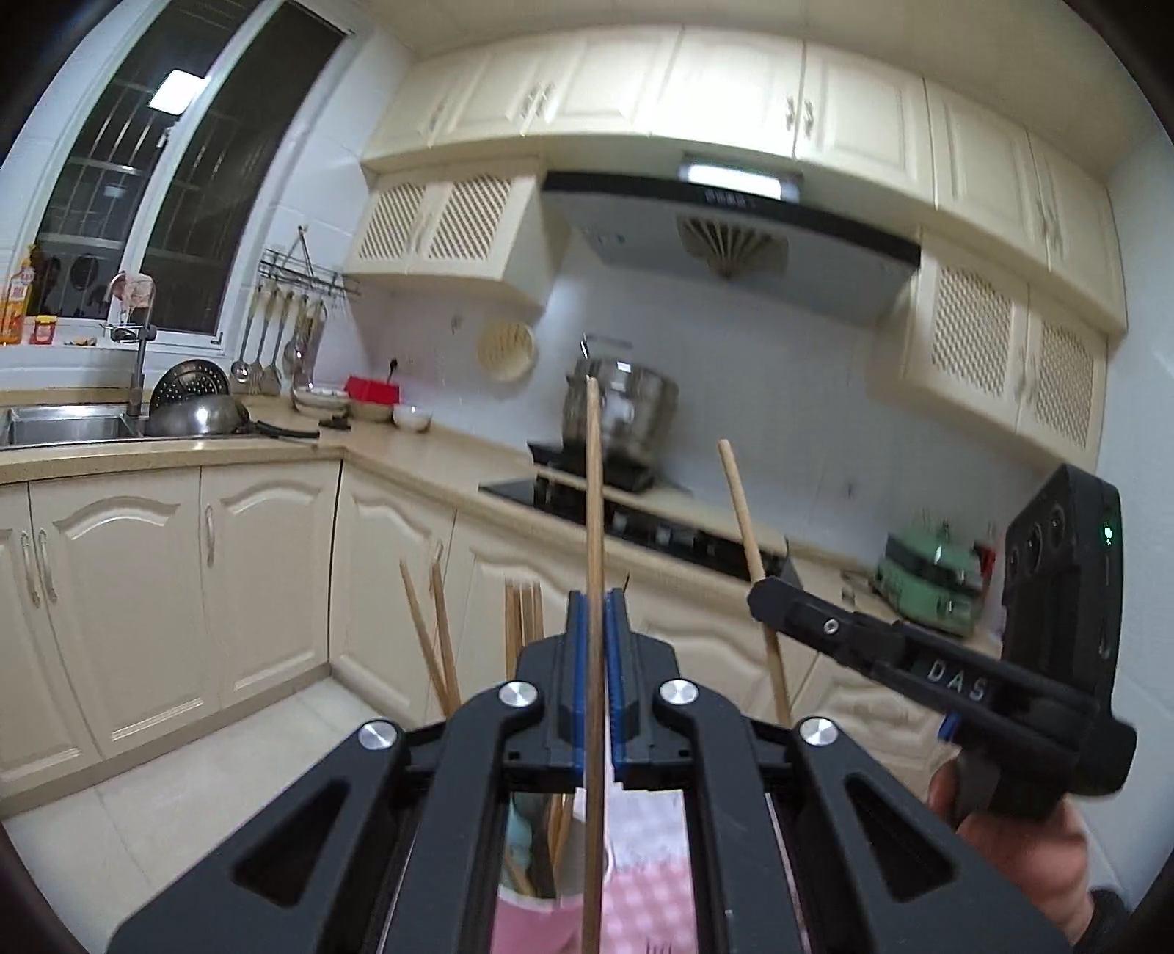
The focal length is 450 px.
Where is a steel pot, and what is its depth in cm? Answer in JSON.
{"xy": [637, 398], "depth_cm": 104.1}
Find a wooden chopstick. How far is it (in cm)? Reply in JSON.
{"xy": [596, 796], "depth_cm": 9.8}
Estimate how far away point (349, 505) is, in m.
1.070
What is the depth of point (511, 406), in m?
1.525
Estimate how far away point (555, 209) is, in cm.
124.1
